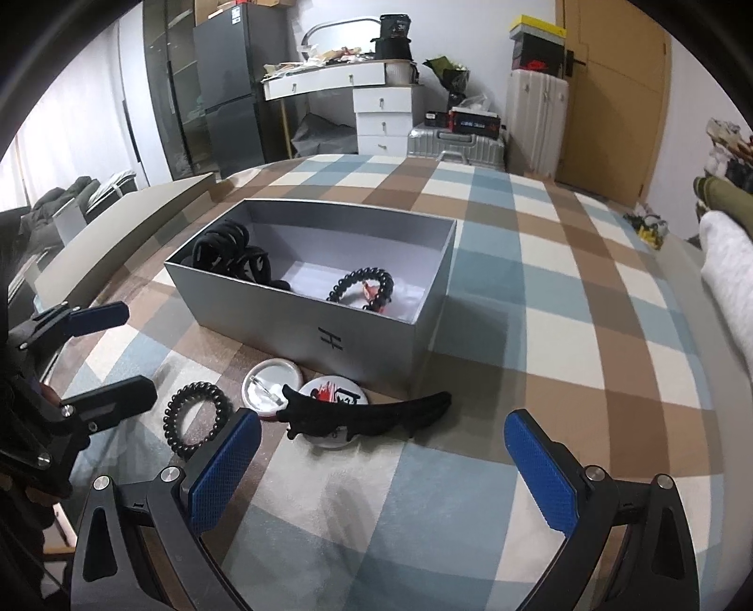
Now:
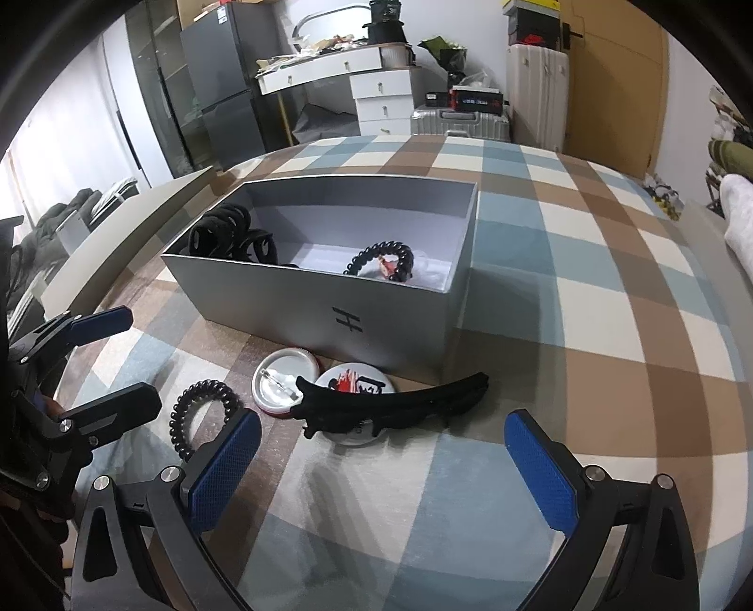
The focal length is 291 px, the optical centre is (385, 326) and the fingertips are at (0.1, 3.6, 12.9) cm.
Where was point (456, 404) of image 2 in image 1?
[420, 418]
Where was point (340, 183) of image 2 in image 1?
[332, 210]
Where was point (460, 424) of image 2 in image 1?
[424, 436]
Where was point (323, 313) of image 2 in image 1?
[309, 331]
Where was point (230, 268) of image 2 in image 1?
[229, 284]
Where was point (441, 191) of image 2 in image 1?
[423, 225]
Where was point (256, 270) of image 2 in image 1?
[252, 289]
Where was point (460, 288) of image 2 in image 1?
[434, 314]
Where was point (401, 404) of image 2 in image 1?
[373, 414]
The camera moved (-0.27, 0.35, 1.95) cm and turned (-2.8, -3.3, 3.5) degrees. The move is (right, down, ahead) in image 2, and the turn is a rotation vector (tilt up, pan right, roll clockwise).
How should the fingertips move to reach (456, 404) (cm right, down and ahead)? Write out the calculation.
In image 1: (420, 418)
Lens distortion: too large to triangulate
Depth by eye ≈ 12.2 cm
Right of the camera ≈ 3.1 cm
Down from the camera ≈ 3.5 cm
Offset = (right, down, depth) - fingertips = (3.1, 3.5, 12.2) - (0.1, 3.6, 12.9) = (3.0, -0.1, -0.7) cm
Would the fingertips close on that exact spot? maybe
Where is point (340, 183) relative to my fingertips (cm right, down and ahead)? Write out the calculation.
In image 1: (332, 210)
Lens distortion: too large to triangulate
Depth by eye ≈ 17.4 cm
Right of the camera ≈ -2.9 cm
Down from the camera ≈ -9.5 cm
Offset = (right, down, depth) - fingertips = (-2.9, -9.5, 17.4) - (0.1, 3.6, 12.9) = (-3.0, -13.1, 4.5) cm
Would the fingertips close on that exact spot? no
